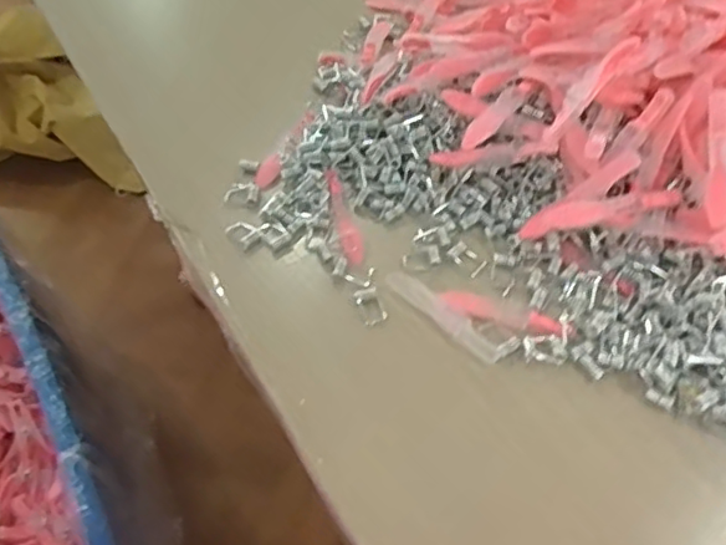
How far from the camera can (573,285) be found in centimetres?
42.4

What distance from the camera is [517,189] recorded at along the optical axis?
0.459m

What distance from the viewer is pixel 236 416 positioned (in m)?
1.170

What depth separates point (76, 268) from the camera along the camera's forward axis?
134.5 cm

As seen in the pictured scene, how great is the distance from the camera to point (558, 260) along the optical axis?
43.5 cm

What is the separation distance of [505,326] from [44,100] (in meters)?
1.337

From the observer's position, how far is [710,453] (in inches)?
14.49

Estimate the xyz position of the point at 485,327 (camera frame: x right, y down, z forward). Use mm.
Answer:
(70, 32, 411)

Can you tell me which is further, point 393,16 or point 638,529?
point 393,16

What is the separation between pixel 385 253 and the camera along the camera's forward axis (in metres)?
0.448

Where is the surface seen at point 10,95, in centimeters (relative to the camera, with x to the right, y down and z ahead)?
(-73.7, -37.1, 145.0)

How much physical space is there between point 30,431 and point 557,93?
0.689m

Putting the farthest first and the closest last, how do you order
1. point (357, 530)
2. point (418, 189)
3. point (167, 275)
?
point (167, 275)
point (418, 189)
point (357, 530)

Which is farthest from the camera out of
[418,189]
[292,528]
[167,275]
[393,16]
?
[167,275]

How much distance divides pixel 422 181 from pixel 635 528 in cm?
24.2

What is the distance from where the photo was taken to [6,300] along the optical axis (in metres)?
0.874

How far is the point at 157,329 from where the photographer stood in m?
1.318

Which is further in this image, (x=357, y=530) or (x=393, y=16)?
(x=393, y=16)

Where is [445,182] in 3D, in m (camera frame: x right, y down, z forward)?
(0.055, -0.060, 0.471)

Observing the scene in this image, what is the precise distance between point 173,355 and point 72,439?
0.539 meters

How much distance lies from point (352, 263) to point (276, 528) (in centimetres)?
76.8

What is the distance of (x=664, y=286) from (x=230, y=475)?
0.874m
